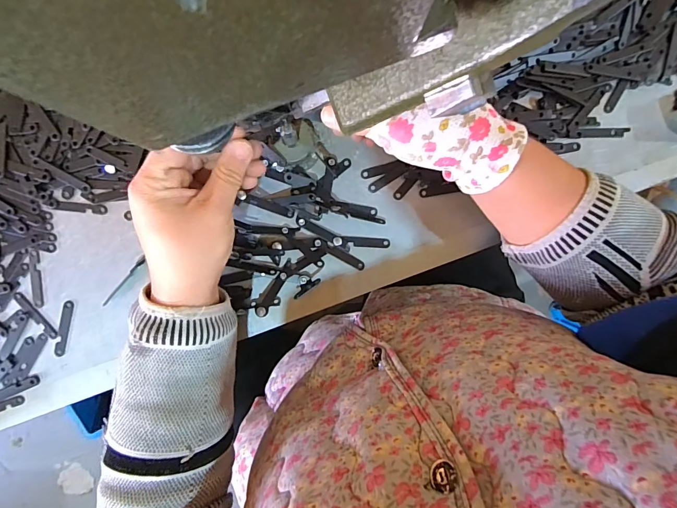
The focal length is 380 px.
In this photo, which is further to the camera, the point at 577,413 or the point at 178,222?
the point at 178,222

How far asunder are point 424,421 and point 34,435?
4.795 feet

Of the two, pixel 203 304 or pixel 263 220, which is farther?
pixel 263 220

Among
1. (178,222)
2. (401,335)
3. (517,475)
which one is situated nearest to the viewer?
(517,475)

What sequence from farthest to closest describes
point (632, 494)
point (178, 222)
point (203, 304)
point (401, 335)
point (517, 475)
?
point (401, 335) → point (203, 304) → point (178, 222) → point (517, 475) → point (632, 494)

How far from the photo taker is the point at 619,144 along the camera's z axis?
0.360 m

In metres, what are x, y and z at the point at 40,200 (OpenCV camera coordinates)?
(-0.261, -0.047, 0.337)

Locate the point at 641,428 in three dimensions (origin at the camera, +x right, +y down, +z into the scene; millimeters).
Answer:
(142, 82, 180)

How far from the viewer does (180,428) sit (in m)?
0.271

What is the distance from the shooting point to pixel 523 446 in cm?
20.3

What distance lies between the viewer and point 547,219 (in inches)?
10.67

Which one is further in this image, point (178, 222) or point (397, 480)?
point (178, 222)

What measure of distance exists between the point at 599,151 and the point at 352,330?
28.4cm

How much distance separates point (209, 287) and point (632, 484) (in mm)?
253

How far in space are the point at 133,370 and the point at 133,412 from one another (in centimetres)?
3.0

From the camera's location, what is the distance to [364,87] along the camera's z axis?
0.167m

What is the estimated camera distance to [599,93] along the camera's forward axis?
353 millimetres

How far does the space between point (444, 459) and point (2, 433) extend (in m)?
1.454

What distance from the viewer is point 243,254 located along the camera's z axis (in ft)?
1.136

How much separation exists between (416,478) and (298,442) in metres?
0.095

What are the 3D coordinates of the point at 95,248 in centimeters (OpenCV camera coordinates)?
(-21.7, -0.5, 34.3)

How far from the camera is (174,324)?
0.846ft

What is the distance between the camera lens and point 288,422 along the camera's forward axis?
30.8 centimetres
